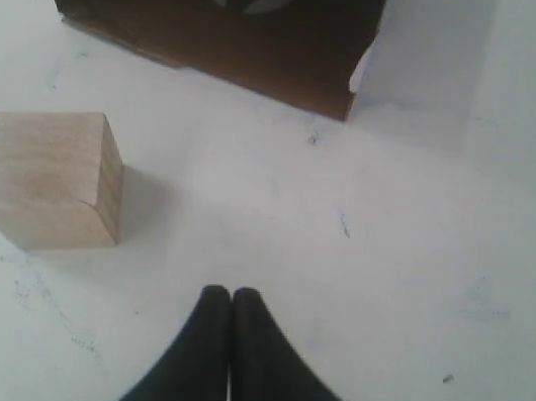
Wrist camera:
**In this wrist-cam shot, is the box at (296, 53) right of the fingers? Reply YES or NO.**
YES

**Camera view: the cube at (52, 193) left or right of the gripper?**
left

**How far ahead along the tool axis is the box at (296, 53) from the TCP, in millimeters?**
275

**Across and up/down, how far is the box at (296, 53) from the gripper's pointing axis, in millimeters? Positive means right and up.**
[51, 40]

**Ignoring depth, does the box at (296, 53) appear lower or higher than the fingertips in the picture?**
higher

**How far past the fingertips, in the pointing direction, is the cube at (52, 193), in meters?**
0.135

